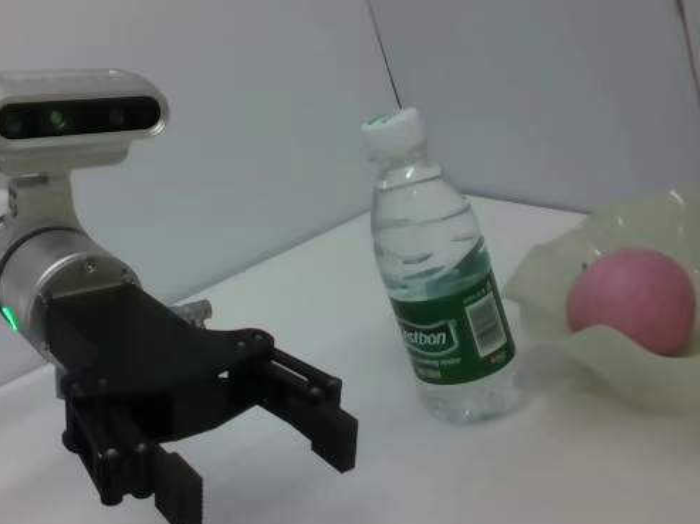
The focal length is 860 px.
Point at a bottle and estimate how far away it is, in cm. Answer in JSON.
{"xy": [426, 236], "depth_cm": 45.9}
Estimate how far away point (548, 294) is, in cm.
51.9
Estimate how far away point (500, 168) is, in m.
0.81
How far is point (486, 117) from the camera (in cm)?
79.8
